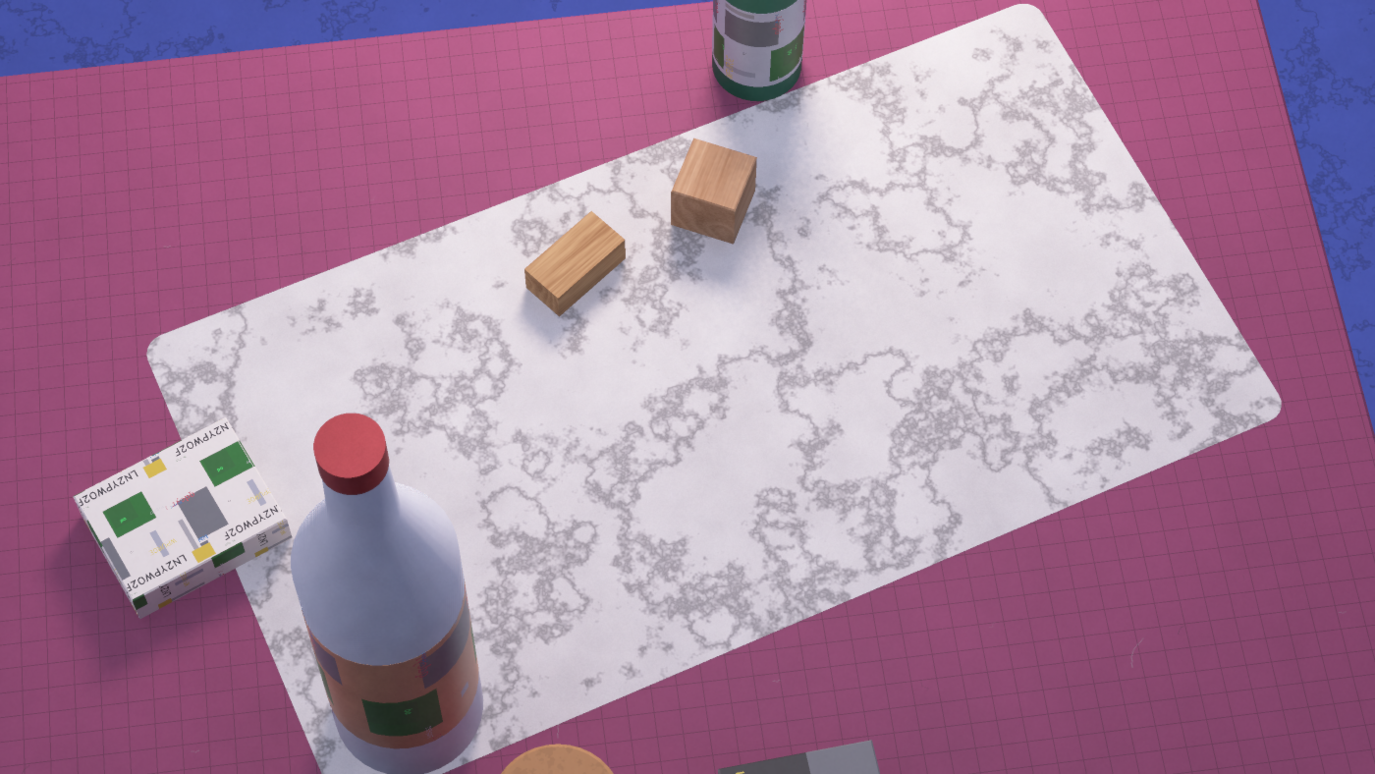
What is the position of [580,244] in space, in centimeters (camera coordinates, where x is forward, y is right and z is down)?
(155.3, -5.8, -7.8)

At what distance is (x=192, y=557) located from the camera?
1463 mm

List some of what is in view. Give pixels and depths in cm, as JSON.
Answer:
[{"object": "bottle", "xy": [386, 608], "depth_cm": 126.1}, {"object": "box", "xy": [183, 518], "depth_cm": 147.3}]

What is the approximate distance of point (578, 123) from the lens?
1.613 metres

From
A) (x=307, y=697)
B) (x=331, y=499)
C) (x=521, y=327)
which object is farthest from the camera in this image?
(x=521, y=327)

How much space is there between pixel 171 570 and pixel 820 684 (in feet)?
1.104

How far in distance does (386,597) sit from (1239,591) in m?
0.477

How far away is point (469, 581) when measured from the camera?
4.870ft

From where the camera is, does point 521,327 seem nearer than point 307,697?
No

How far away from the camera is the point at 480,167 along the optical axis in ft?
5.249

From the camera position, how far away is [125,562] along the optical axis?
4.795 ft

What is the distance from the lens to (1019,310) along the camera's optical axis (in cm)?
155.9

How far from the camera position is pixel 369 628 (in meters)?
1.267

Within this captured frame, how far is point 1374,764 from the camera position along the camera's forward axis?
1.441 metres

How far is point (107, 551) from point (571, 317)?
279mm

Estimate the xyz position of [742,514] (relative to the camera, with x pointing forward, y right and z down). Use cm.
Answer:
(150.3, 2.9, 6.7)

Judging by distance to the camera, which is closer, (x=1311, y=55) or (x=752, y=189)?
(x=752, y=189)

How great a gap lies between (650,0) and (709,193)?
937 mm
